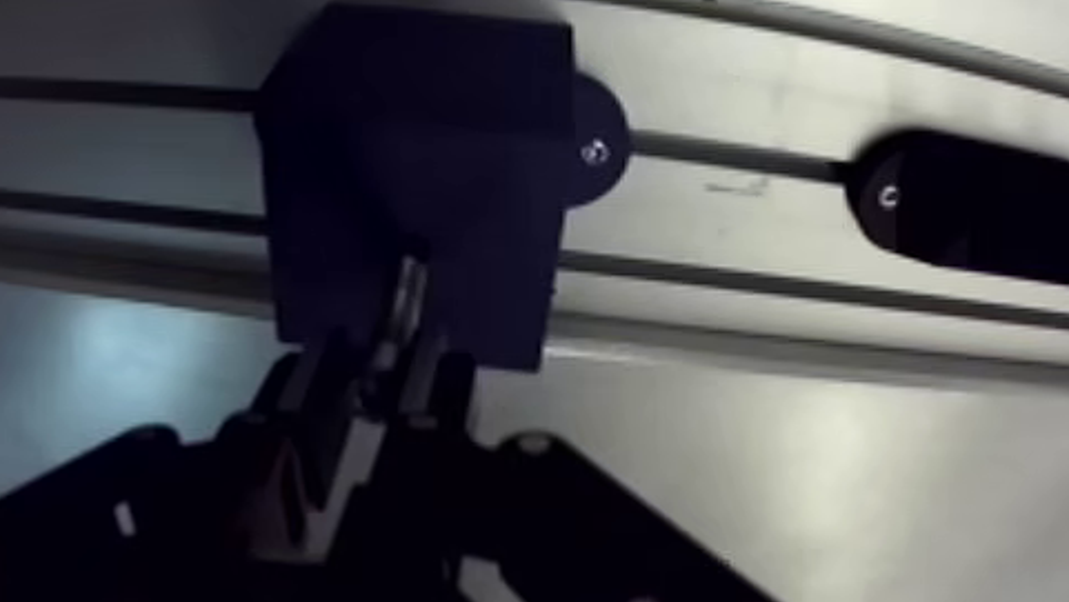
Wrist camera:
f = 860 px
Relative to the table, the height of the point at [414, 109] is 0.06 m.
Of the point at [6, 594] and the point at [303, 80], the point at [303, 80] is lower.
